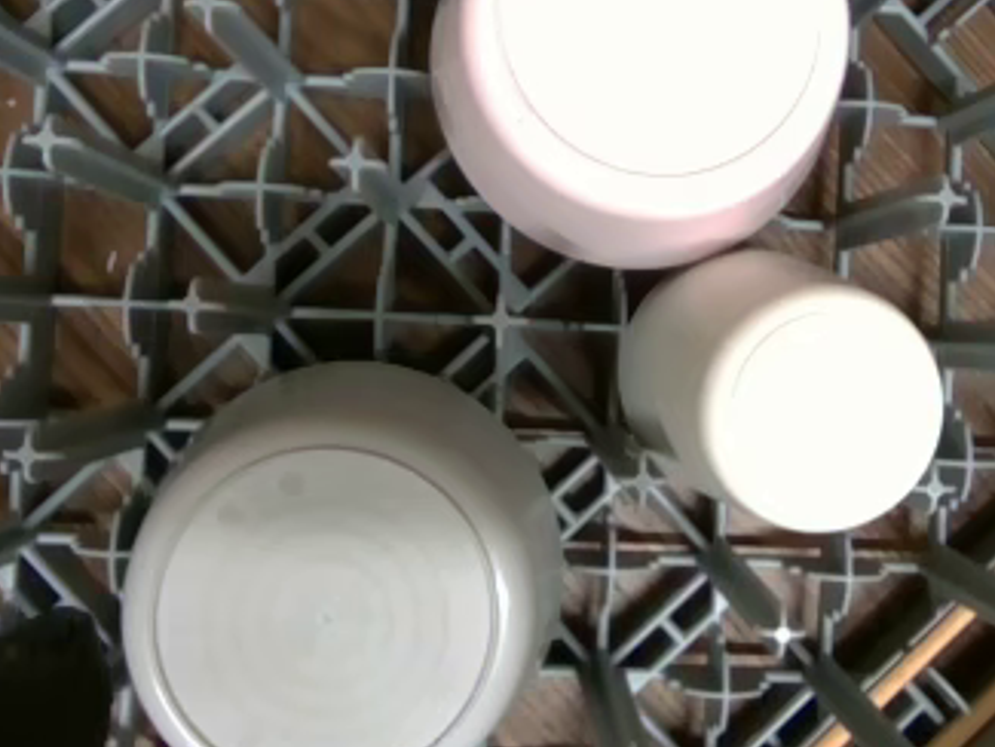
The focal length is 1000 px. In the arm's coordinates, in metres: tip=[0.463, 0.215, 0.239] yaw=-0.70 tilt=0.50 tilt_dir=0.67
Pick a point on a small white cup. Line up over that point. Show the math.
Small white cup: pixel (779, 371)
Where the gripper would land: (513, 462)
Offset right in the image ≈ 0.057 m
Offset up in the image ≈ 0.025 m
Image right, in the arm's axes = (cos(yaw), sin(yaw)) = (cos(-0.70), sin(-0.70)) = (0.765, -0.644)
Image up, in the arm's axes = (-sin(yaw), cos(yaw)) = (0.644, 0.765)
Move = offset right × image right + offset up × image up = 0.057 × (0.765, -0.644) + 0.025 × (0.644, 0.765) = (0.060, -0.018) m
New position = tip + move = (0.463, 0.215) + (0.060, -0.018) = (0.523, 0.197) m
Distance to move = √(0.060² + (-0.018)²) = 0.063 m
Lined up before moving (within 0.02 m)? 0.063 ≥ 0.02, so no
